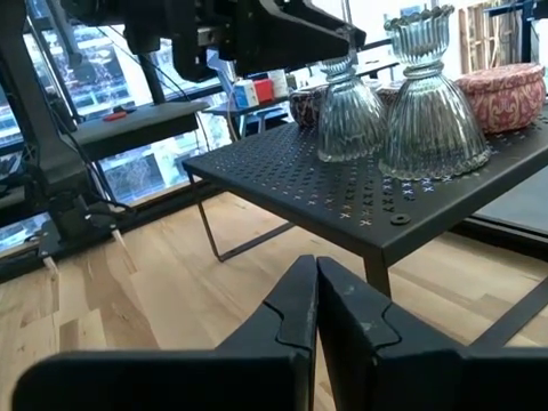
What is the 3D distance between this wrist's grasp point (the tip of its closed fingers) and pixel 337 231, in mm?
85

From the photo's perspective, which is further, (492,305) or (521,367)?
(492,305)

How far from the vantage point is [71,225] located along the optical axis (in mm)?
630

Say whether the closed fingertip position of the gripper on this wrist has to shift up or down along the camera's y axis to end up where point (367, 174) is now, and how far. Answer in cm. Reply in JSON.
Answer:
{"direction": "up", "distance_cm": 4.0}

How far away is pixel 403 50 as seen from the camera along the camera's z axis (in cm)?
22.1

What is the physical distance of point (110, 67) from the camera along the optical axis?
312.5 cm

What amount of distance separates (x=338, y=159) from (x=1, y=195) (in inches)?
35.01

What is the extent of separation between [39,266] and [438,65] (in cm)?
64.4

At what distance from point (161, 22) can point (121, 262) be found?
358 mm

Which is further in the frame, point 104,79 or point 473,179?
point 104,79

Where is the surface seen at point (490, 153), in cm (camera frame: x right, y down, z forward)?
(13.6, -3.3, 22.8)

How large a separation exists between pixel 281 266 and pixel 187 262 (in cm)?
14.0

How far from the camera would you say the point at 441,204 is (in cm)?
18.6

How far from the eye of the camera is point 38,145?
558mm

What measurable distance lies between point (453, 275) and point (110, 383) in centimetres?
36.0

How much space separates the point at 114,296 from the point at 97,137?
1.948 feet

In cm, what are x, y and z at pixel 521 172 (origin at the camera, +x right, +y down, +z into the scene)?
(14.2, -1.9, 20.8)

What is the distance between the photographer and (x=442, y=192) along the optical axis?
19.7cm

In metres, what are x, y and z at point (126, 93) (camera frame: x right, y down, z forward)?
(-1.269, -0.967, 3.231)

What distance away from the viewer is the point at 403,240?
0.557 ft

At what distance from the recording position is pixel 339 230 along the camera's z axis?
190 millimetres

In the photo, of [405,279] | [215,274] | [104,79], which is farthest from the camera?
[104,79]

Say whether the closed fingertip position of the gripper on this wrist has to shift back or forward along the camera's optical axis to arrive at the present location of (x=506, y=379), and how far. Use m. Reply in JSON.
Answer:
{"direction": "back", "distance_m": 0.073}

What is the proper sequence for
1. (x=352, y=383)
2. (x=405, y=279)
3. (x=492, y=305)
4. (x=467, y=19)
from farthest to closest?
(x=467, y=19)
(x=405, y=279)
(x=492, y=305)
(x=352, y=383)

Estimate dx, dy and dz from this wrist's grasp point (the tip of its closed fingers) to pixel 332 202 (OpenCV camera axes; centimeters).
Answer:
(2.1, -2.0, 11.1)

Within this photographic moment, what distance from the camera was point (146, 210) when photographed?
69.4 centimetres

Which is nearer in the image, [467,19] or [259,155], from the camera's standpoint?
[259,155]
